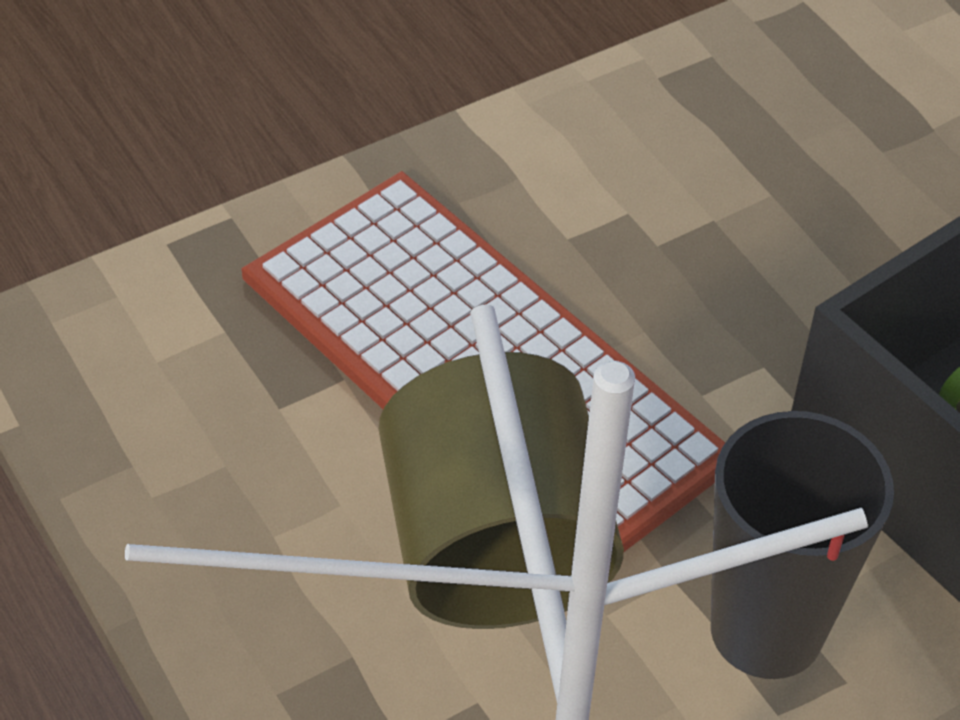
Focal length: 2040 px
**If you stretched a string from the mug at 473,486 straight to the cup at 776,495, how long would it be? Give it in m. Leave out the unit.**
0.12

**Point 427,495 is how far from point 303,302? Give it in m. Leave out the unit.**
0.42

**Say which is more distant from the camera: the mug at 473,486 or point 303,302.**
point 303,302

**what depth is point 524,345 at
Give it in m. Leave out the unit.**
1.22

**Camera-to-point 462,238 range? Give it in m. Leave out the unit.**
1.28

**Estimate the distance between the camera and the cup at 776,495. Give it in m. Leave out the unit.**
0.79

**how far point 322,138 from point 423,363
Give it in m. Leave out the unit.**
1.04

